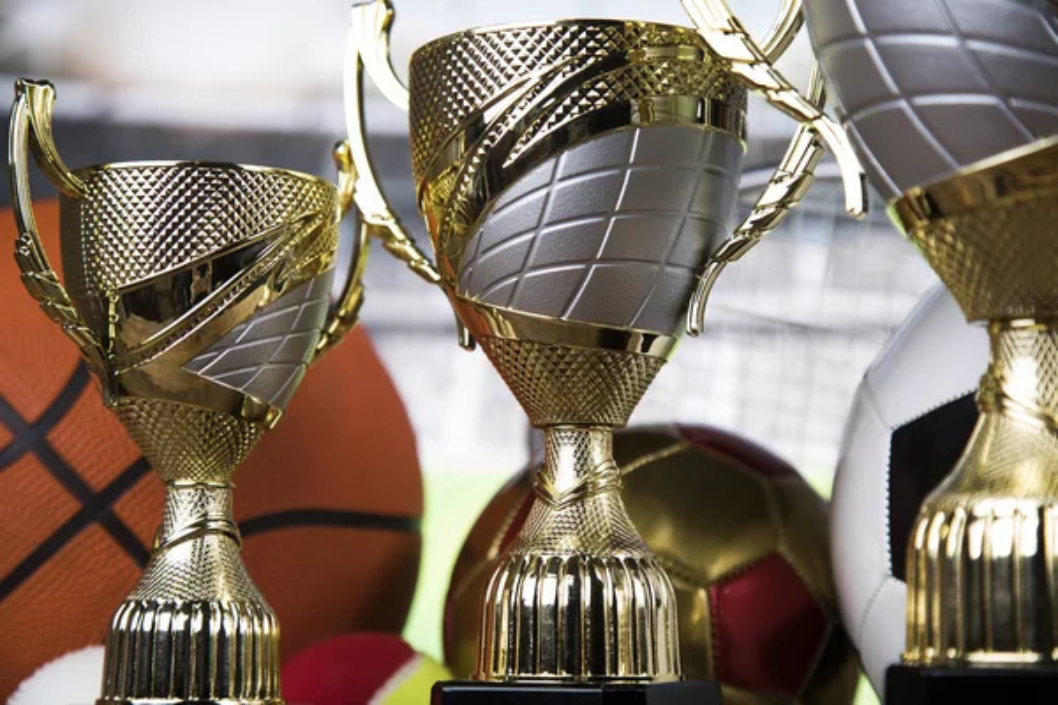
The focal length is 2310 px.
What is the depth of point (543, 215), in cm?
89.2
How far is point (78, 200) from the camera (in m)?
1.004
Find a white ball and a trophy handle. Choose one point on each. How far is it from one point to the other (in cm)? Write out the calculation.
White ball: at (898, 467), depth ≈ 101.1 cm
Trophy handle: at (22, 207), depth ≈ 101.2 cm
Gap across the image ≈ 40.0 cm
Depth gap = 101.2 − 101.1 = 0.1 cm
Total distance = √(gap across the image² + depth gap²) = √(40.0² + 0.1²) = 40.0 cm
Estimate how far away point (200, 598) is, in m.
0.990
